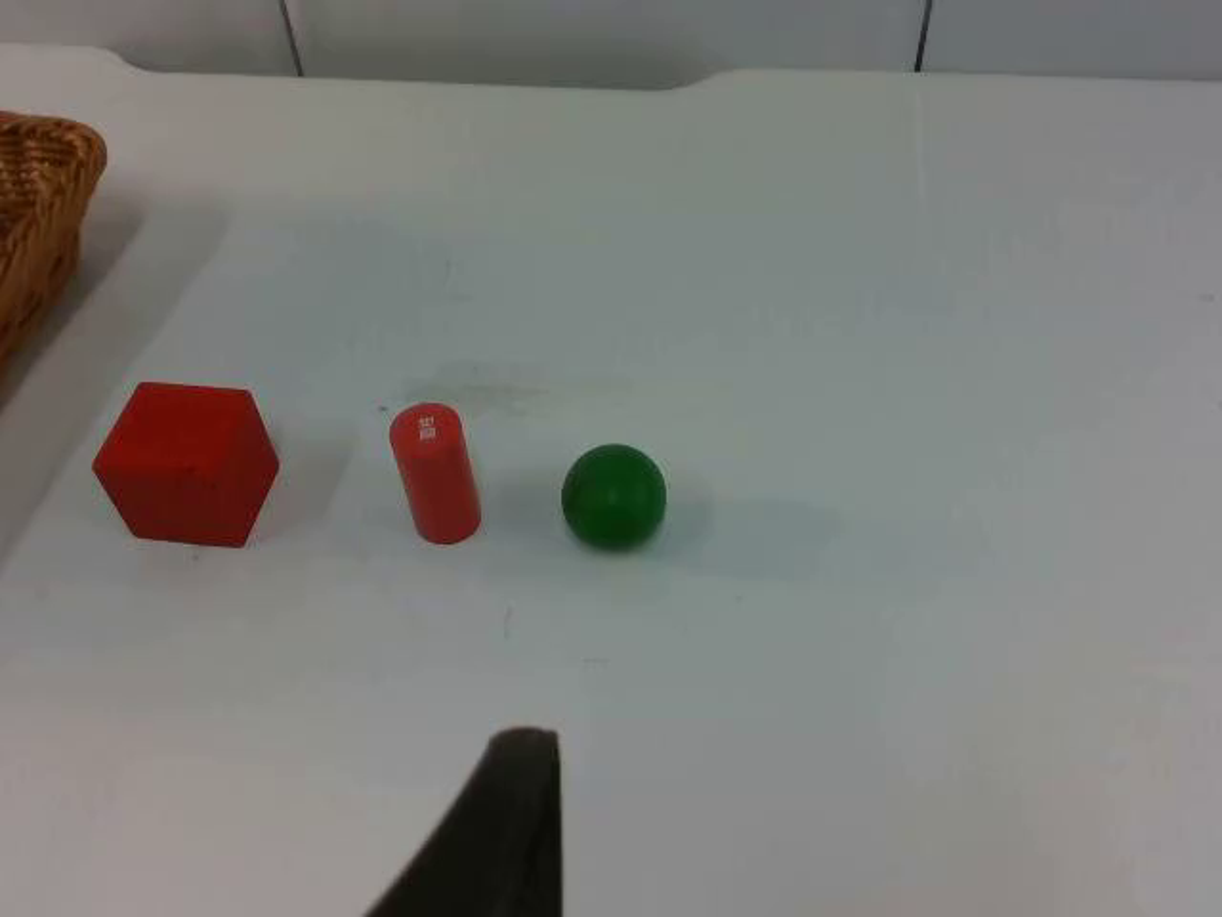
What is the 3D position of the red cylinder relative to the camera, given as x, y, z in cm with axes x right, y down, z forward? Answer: (-7.1, -2.2, 45.2)
